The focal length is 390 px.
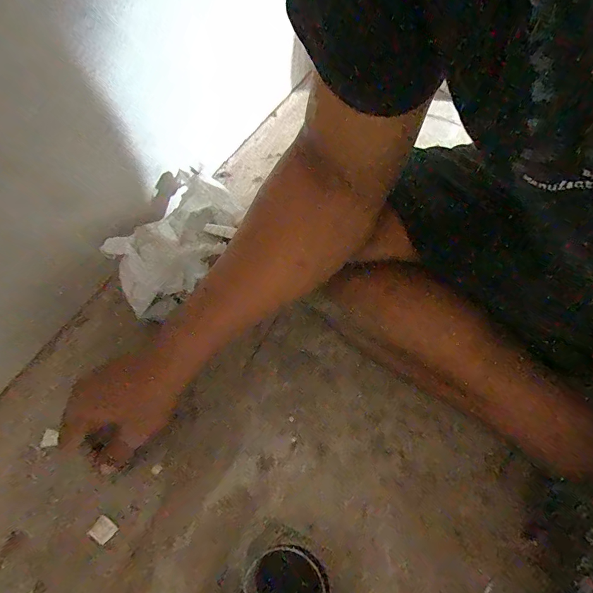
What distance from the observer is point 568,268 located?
14.80 inches

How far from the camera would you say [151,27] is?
1.322ft

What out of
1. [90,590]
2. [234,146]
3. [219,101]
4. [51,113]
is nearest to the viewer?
[51,113]

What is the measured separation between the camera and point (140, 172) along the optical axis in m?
0.49

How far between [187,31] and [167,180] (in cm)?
17.6

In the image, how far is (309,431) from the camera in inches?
16.69

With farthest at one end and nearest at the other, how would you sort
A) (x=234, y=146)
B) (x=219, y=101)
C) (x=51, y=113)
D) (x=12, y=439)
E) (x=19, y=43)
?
(x=234, y=146) → (x=219, y=101) → (x=12, y=439) → (x=51, y=113) → (x=19, y=43)

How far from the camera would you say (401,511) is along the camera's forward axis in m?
0.40

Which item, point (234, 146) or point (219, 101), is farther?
point (234, 146)

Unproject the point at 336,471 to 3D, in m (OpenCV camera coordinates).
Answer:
(0.042, 0.185, 0.415)

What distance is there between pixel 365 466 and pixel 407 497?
0.05 metres

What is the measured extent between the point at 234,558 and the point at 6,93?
431 mm

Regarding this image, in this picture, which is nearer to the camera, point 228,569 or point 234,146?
point 228,569

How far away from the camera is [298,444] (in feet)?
1.38

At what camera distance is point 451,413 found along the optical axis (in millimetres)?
415

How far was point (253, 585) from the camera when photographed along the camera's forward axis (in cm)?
37.7

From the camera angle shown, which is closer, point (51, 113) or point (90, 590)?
point (51, 113)

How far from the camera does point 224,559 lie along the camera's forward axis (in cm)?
38.4

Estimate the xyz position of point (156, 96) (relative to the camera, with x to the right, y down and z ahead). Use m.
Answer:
(-0.164, -0.234, 0.459)

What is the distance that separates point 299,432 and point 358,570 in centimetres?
13.9

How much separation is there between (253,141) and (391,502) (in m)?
0.56

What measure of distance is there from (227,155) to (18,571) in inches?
22.46

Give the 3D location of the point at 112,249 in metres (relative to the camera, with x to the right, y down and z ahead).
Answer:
(-0.198, -0.050, 0.421)
